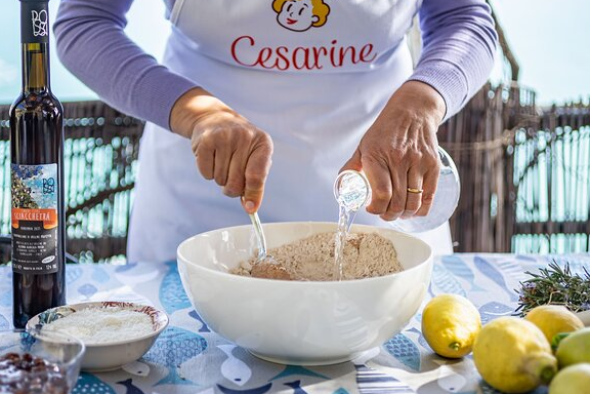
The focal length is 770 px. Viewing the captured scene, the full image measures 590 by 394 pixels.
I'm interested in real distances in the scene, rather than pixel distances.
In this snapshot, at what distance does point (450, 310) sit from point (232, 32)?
2.33ft

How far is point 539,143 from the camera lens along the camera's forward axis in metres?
3.24

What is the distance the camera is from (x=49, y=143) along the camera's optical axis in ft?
3.26

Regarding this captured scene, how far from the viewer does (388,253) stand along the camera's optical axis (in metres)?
1.13

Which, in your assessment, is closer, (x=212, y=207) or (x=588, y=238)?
(x=212, y=207)

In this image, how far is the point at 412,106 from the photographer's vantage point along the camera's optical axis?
1.21m

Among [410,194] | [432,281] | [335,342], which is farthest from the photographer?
[432,281]

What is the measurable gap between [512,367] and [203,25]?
883 mm

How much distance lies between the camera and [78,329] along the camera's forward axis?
94 centimetres

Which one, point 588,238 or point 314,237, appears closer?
point 314,237

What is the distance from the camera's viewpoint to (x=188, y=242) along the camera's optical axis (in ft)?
3.60

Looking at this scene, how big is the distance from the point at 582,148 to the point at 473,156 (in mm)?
476

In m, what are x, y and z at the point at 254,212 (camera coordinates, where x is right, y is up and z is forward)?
(-0.06, -0.02, 1.11)

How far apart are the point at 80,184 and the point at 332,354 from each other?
229 cm

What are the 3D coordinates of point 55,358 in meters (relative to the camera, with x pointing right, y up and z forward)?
(-0.25, -0.17, 0.82)

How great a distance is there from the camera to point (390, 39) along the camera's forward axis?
1510 mm

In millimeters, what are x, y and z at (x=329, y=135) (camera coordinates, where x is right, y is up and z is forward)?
(68, 122, 1541)

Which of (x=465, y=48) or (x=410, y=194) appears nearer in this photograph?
(x=410, y=194)

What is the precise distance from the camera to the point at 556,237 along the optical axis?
3273mm

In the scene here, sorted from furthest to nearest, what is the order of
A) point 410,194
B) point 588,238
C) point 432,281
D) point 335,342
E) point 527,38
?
point 527,38 > point 588,238 > point 432,281 > point 410,194 > point 335,342

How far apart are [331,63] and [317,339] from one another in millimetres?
729

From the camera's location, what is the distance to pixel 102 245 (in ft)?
9.75

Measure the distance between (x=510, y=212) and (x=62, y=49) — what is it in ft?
7.53
